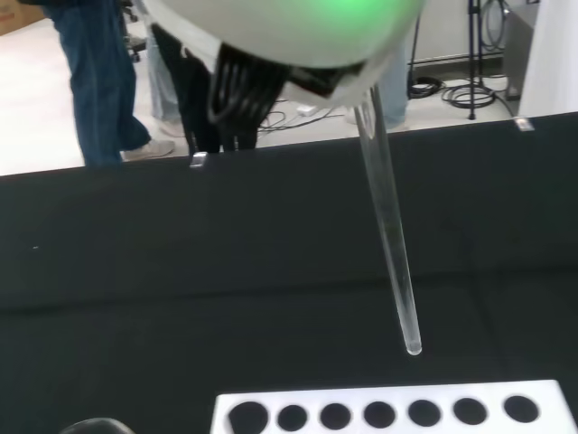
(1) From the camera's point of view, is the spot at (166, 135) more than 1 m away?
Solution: Yes.
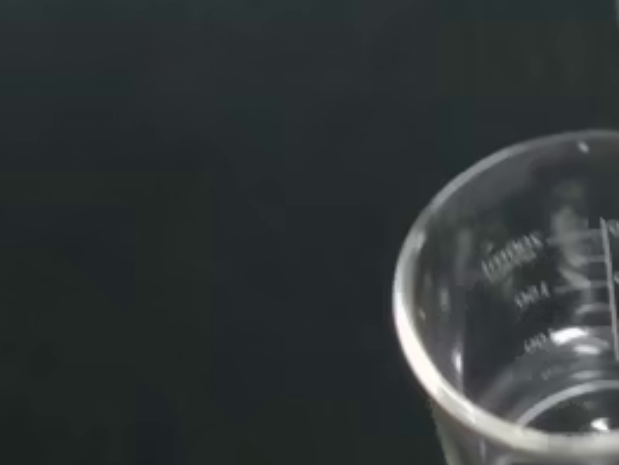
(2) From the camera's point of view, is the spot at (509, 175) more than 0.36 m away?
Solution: No.
